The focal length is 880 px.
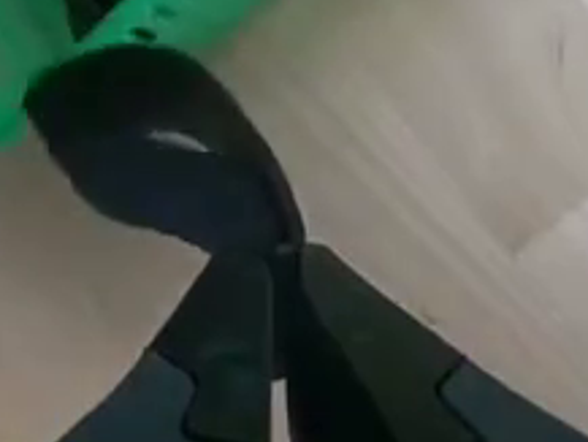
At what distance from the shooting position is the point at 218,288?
0.090 metres

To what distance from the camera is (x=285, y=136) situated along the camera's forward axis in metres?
0.218

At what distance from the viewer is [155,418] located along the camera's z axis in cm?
6.4

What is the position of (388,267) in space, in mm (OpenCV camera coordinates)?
(21, 10, 208)

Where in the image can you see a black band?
(144, 161)

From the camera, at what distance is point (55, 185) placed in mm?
239

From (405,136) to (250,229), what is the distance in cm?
9.0

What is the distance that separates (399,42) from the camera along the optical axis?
210 mm

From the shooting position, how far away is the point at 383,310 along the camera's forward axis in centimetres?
8.7

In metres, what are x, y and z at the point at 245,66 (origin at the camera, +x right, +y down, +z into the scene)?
(-0.013, -0.040, 0.223)

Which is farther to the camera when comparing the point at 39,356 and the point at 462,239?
the point at 39,356

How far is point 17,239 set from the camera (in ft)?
0.794

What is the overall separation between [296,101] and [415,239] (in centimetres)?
4.5

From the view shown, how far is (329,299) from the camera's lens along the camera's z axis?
8.9 cm
